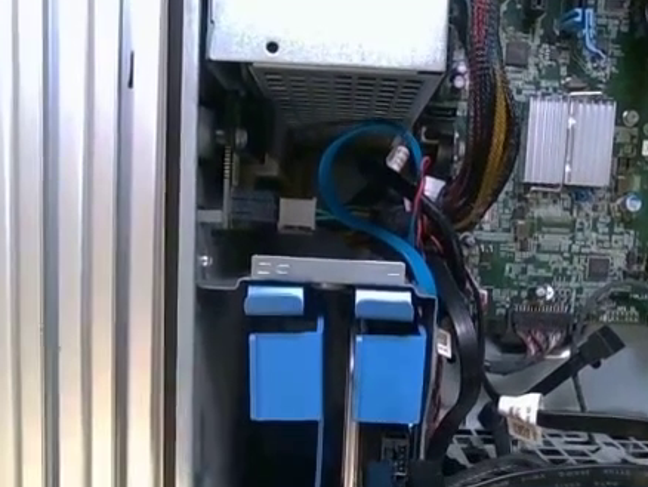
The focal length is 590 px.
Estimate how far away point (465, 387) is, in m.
0.206
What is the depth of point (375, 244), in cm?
22.6
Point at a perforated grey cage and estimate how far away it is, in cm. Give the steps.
Location: (308, 14)
Endpoints: (207, 37), (446, 37)
Apparent size = 446 − 207 = 239 px
Physical size ≈ 6.1 cm
Depth = focal length × physical size ÷ apparent size = 590 × 6.1 ÷ 239 = 15.1 cm
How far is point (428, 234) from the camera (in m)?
0.228
